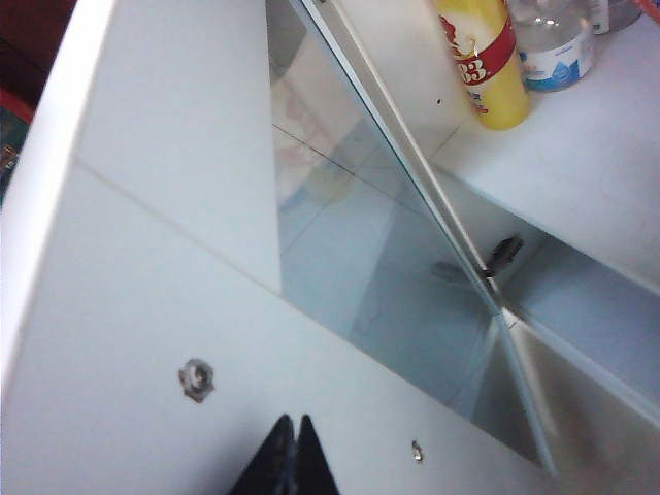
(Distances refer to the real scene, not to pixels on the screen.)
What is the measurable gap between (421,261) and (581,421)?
0.409 meters

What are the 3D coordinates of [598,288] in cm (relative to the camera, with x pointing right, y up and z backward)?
(43.9, -7.1, -78.8)

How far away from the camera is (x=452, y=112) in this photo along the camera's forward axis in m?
0.537

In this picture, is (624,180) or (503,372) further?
(503,372)

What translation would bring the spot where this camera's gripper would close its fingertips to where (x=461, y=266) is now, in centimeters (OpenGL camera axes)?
(20.7, 0.5, -64.6)

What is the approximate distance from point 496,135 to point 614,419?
540 millimetres

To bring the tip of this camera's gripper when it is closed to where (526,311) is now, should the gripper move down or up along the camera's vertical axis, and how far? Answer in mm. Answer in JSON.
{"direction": "down", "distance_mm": 79}

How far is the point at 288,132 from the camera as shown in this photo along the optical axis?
0.437 meters

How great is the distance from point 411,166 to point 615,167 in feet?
0.667

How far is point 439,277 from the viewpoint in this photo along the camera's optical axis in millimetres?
731

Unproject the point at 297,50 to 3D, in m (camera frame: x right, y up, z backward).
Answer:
(-0.032, 0.163, -0.392)

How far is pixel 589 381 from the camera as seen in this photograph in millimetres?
804

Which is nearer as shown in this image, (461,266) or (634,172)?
(634,172)

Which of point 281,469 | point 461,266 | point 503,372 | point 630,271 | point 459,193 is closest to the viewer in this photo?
point 281,469

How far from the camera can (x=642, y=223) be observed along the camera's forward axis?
41.4 cm

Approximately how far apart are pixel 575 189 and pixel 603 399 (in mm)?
494

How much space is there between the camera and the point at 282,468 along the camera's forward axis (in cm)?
8.0

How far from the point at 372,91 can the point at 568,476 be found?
0.698 meters

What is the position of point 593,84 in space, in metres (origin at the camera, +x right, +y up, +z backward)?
(0.269, 0.170, -0.493)

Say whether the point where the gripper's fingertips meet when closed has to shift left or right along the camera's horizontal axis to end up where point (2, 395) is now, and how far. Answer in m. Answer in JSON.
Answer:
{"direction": "left", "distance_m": 0.040}

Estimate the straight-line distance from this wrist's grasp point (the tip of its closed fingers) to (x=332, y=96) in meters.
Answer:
0.385

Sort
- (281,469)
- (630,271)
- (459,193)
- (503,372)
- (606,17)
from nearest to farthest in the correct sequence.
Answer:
1. (281,469)
2. (630,271)
3. (606,17)
4. (459,193)
5. (503,372)

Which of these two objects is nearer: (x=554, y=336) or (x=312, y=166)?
(x=312, y=166)

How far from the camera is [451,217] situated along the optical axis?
2.120 ft

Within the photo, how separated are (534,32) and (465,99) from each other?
0.317ft

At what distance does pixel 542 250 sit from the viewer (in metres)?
0.861

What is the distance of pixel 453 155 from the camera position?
549 millimetres
